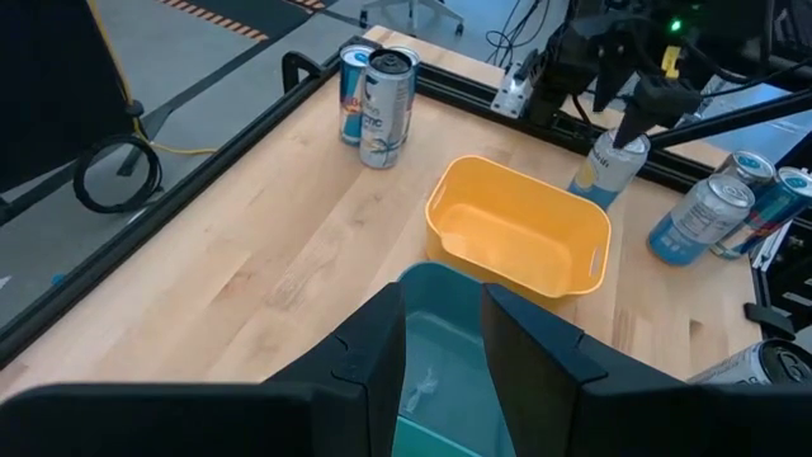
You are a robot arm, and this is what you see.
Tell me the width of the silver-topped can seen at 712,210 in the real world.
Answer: 63 millimeters.
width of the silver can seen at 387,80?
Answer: 58 millimeters.
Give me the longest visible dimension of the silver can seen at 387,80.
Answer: 159 millimeters.
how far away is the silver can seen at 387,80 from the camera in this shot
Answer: 500 millimeters.
